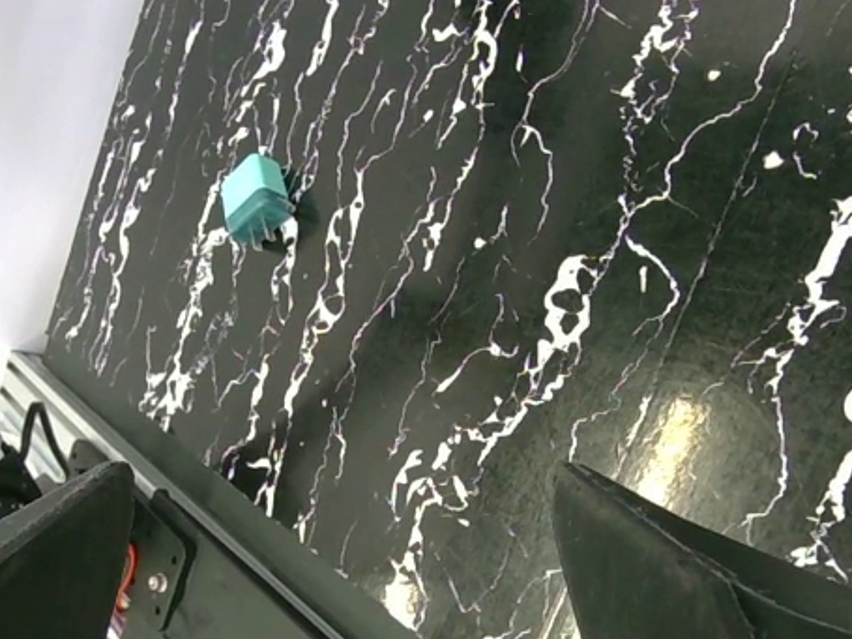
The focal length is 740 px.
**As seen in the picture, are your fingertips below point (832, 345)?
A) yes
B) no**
A) yes

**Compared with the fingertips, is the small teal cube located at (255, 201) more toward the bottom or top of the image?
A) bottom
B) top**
B) top

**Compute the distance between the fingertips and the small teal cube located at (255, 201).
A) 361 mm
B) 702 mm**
A) 361 mm

